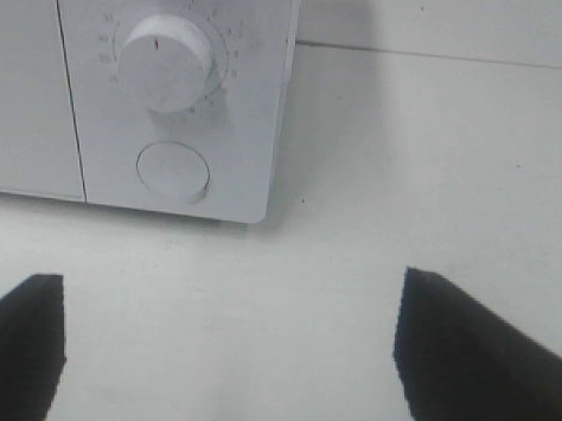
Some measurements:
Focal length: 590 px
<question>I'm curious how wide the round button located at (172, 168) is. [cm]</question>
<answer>It's about 3.5 centimeters across.</answer>
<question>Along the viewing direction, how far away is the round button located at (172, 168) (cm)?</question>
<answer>I'd estimate 28.4 centimeters.</answer>
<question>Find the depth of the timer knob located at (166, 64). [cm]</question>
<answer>23.2 centimeters or so.</answer>
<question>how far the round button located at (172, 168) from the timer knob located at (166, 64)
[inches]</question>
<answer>Roughly 2.6 inches in a straight line.</answer>
